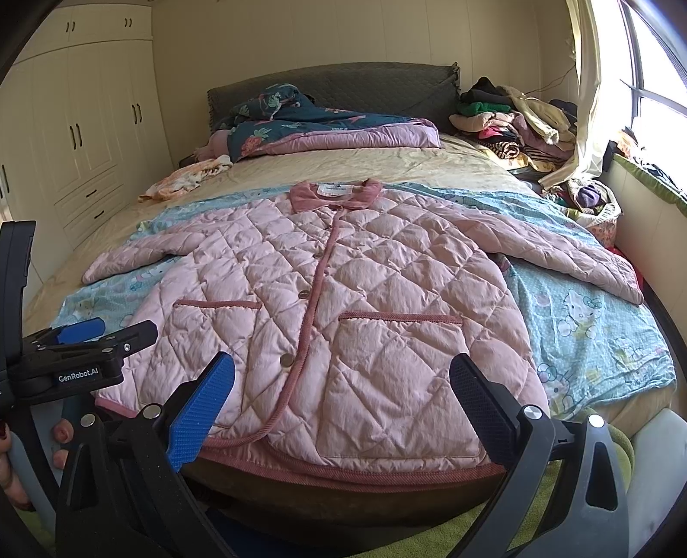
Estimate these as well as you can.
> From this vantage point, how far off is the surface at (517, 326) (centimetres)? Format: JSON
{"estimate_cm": 25.1}
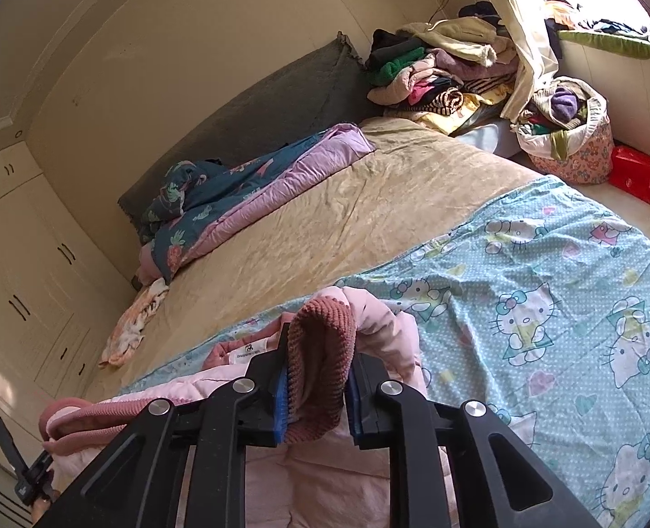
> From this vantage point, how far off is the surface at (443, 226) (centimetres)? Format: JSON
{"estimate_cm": 52.7}
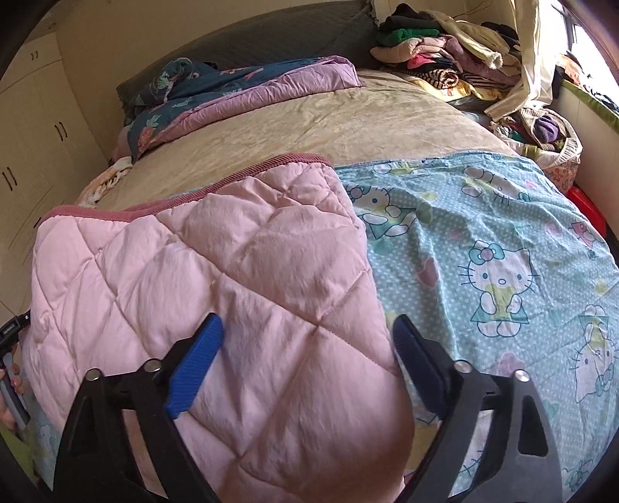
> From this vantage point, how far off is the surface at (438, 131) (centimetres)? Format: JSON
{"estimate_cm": 42.2}
